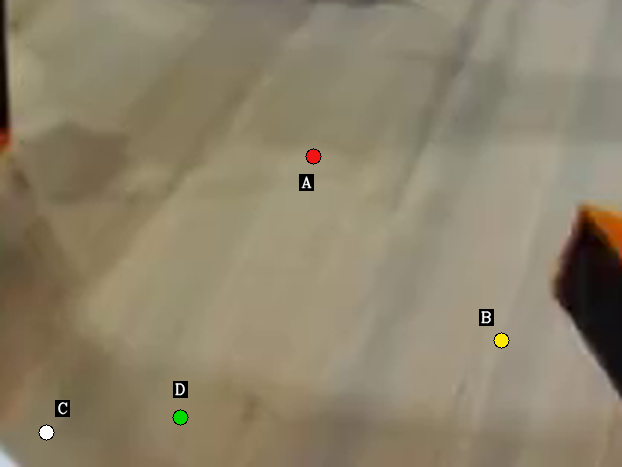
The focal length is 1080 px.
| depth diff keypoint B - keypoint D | 6 centimetres |
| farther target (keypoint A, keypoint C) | keypoint A |
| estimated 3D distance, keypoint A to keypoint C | 20 centimetres |
